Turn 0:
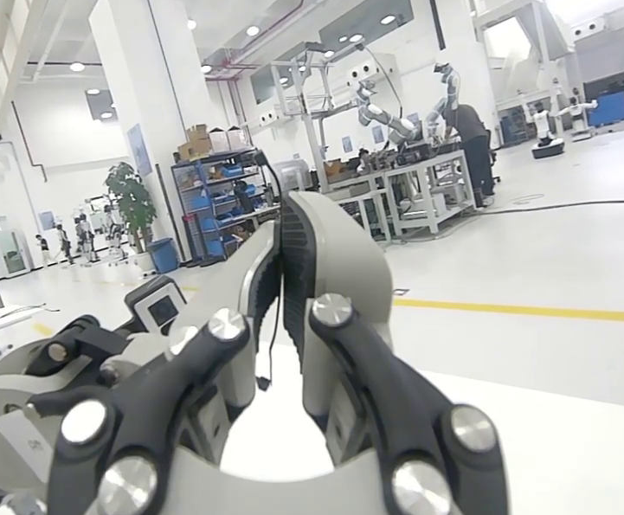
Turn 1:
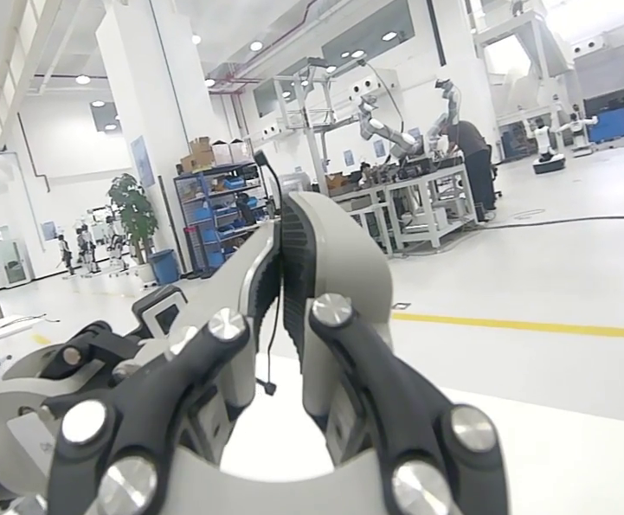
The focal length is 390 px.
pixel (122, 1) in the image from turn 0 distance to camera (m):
3.84
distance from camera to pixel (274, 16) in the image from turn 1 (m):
6.34
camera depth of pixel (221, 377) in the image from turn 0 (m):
0.09
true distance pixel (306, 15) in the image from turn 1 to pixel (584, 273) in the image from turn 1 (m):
6.23
